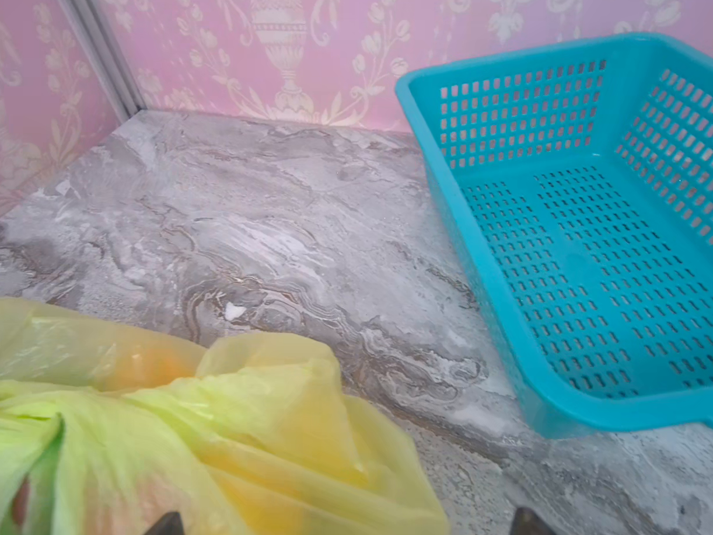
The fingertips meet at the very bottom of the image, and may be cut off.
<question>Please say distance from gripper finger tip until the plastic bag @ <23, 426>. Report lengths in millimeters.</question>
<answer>130</answer>
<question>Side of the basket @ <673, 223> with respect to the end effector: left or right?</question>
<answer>right</answer>
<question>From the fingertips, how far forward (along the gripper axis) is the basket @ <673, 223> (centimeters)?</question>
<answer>28.4</answer>
